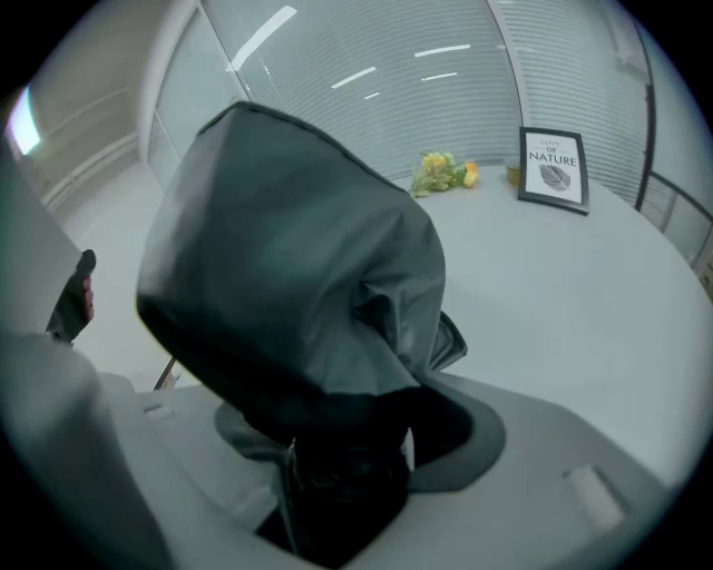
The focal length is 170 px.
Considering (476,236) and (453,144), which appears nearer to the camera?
(476,236)

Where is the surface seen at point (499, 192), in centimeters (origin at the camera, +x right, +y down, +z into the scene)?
(33.3, -21.5, 29.8)

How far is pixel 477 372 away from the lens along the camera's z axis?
0.367 ft

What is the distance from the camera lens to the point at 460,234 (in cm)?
24.2

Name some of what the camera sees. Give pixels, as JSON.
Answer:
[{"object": "umbrella", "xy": [300, 256]}]

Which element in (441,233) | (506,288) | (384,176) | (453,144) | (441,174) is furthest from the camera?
(384,176)

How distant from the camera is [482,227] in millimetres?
234

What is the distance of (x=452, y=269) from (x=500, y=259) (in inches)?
2.67

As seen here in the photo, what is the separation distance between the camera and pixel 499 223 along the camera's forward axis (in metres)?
0.23

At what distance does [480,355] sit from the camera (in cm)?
12.0

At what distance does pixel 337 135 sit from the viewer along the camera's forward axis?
0.59m

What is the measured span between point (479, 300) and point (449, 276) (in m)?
0.05

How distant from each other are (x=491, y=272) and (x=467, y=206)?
0.660ft

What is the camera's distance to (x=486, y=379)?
0.344ft

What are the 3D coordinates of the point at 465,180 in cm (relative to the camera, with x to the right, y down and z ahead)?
(27.0, -25.9, 34.5)

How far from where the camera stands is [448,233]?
0.835ft

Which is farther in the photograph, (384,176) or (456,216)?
(384,176)

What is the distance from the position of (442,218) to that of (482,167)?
0.45m
